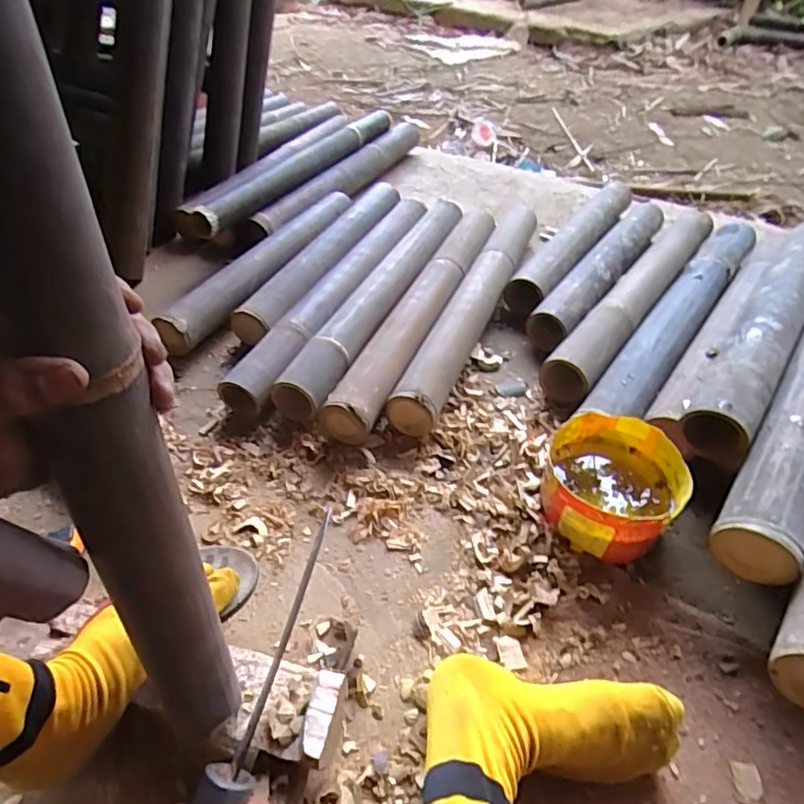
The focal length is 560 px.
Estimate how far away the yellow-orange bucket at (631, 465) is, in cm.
65.7
